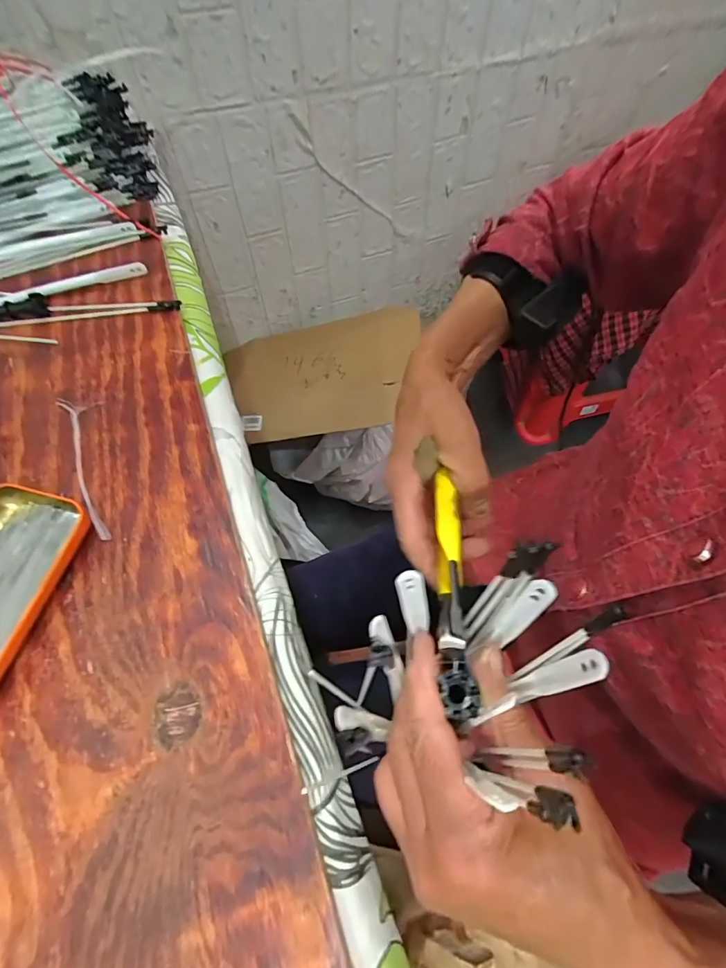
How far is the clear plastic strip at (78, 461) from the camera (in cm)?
33.4
